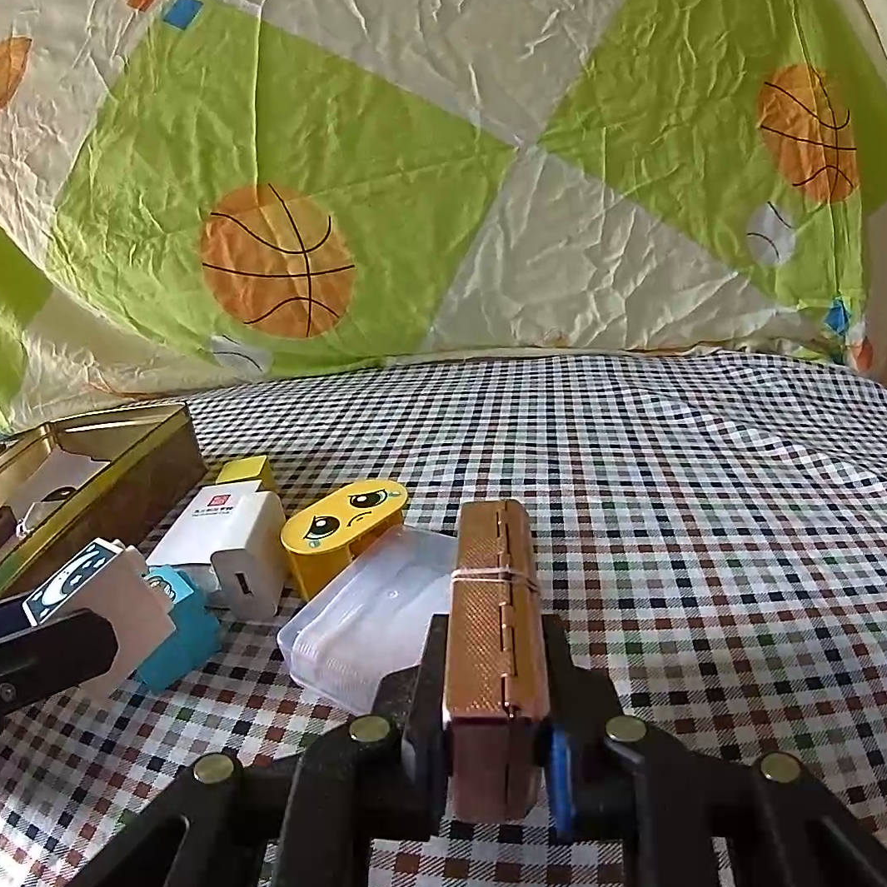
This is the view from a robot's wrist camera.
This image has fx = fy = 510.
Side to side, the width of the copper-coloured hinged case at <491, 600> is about 1.8 cm.
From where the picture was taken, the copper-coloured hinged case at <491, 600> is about 10.3 cm away.
